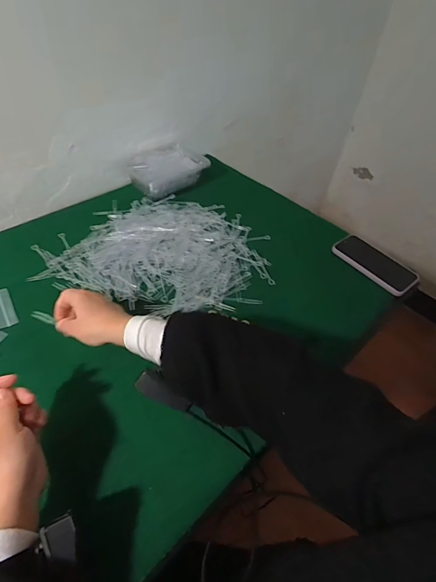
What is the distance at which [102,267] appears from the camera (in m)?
0.605

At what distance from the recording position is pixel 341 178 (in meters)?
1.594

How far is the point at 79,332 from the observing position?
0.436 meters

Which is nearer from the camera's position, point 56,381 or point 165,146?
point 56,381

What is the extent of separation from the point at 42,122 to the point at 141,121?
208 millimetres

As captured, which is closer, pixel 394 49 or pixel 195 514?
pixel 195 514

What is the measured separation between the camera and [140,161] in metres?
0.745

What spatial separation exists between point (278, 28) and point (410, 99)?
51.2 cm

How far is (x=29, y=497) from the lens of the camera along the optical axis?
0.322 m

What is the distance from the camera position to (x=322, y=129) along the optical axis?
149.8cm

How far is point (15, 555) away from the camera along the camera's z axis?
0.947ft

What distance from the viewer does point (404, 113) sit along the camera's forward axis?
1.142 m

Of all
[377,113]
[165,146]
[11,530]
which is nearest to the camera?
[11,530]

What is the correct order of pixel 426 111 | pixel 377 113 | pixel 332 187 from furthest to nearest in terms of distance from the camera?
pixel 332 187
pixel 377 113
pixel 426 111

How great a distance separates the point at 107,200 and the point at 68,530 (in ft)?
1.995

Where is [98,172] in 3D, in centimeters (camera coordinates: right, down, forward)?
(-25.3, -25.0, 73.3)

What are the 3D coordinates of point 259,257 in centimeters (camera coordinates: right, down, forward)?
(7.7, -6.3, 65.1)

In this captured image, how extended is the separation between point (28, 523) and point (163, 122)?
2.493ft

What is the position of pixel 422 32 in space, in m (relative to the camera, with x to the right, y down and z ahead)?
(0.587, -0.741, 0.994)

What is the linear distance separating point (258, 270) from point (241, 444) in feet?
1.026

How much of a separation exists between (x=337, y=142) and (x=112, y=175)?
1.097 meters

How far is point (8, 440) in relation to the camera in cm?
32.4
